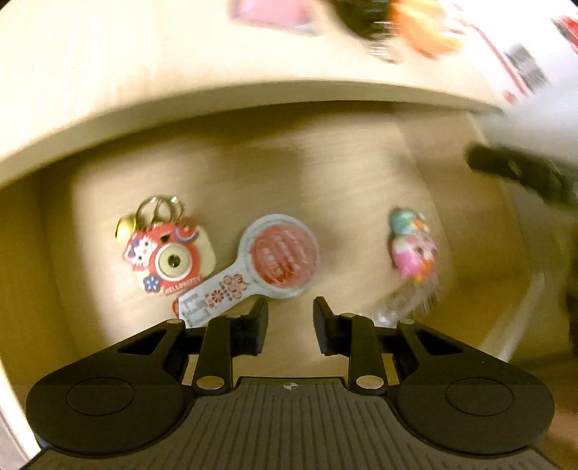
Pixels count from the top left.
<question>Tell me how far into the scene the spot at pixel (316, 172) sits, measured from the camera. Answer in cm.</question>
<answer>22.6 centimetres</answer>
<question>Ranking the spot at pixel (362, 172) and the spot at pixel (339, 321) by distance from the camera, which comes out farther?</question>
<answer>the spot at pixel (362, 172)</answer>
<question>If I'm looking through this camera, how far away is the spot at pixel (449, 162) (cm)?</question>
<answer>26.8 centimetres</answer>
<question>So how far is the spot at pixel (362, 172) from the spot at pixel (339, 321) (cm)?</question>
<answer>17.8 centimetres</answer>
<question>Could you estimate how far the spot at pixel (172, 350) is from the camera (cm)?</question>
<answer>7.4 centimetres</answer>
